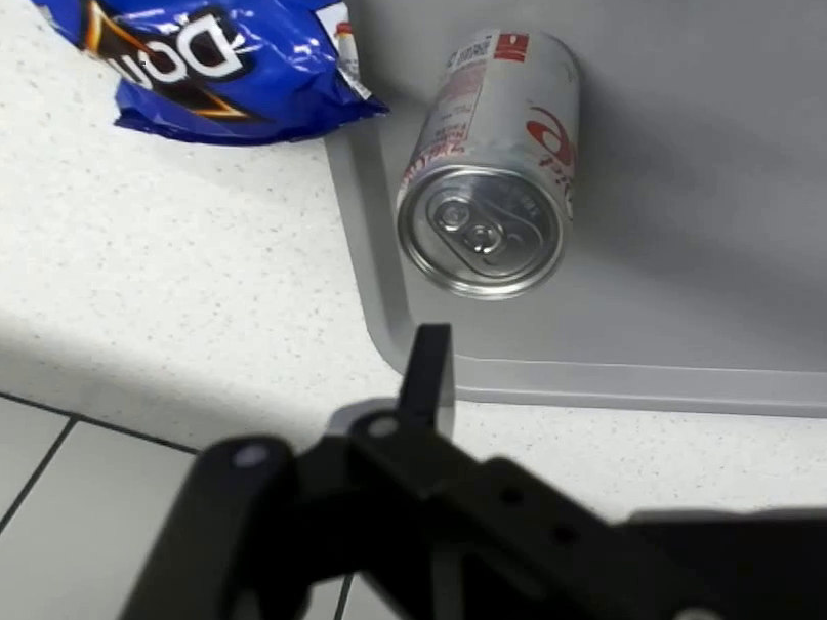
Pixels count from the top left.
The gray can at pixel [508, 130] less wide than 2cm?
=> no
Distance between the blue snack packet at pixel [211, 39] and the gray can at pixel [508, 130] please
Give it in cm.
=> 11.4cm
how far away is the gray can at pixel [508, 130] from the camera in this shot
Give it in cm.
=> 23.0cm
